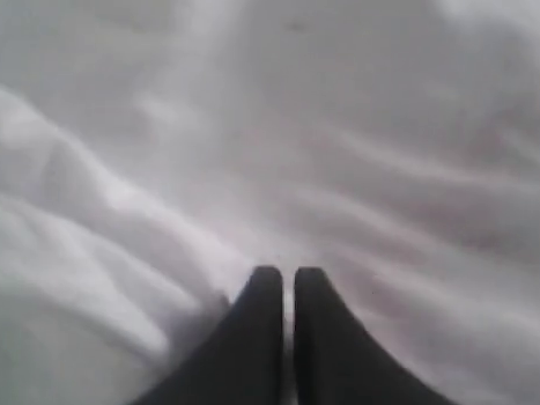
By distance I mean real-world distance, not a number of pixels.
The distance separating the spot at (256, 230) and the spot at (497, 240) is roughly 0.08 m.
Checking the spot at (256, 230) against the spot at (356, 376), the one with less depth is the spot at (356, 376).
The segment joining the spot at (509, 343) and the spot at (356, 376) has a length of 0.12 m.
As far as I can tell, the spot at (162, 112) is 0.16 m from the camera.
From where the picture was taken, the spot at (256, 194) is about 0.17 m away.
